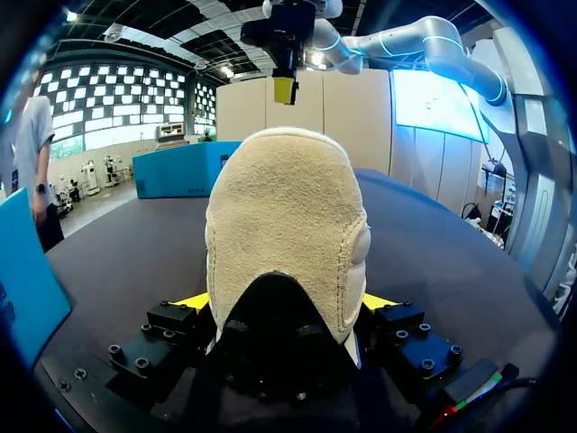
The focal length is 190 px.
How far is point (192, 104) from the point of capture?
482.4cm

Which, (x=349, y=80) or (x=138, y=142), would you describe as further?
(x=138, y=142)

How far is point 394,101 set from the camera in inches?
61.91

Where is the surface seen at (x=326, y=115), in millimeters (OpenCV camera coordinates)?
(472, -1250, 1970)

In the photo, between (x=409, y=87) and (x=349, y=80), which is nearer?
(x=409, y=87)

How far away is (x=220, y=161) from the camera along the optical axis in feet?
1.617

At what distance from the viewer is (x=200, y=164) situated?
425 mm

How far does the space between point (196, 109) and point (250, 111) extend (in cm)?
422.3

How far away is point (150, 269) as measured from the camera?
0.179 meters

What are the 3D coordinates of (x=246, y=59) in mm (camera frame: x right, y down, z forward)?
(-1278, -5115, 4349)

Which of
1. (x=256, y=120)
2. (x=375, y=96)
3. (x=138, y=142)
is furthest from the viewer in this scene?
(x=138, y=142)

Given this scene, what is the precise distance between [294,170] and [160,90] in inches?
277.89

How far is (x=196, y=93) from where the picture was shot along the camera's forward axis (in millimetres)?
4820

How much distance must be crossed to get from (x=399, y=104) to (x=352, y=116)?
596 millimetres

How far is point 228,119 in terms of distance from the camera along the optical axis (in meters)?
2.382

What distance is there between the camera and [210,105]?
520.8 cm

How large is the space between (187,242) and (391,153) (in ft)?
7.396

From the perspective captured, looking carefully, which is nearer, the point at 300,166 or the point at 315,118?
the point at 300,166

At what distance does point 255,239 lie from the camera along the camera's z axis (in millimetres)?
81

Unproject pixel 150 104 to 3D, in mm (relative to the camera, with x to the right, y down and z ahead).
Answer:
(-4251, -3633, 3932)

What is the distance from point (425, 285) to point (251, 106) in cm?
270.5

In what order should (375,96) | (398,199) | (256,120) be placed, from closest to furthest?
(398,199) < (375,96) < (256,120)

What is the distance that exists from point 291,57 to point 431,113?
6.448 ft
